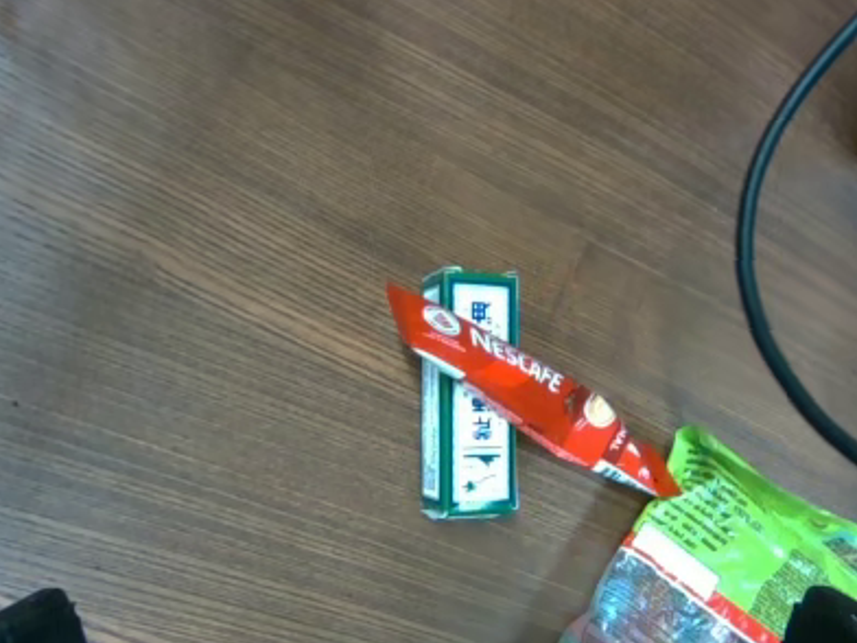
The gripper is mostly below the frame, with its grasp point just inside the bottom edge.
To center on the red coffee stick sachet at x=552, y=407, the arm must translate right.
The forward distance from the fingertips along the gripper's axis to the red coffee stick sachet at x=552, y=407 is 178 millimetres.
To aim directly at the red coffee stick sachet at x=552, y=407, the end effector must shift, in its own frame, down.
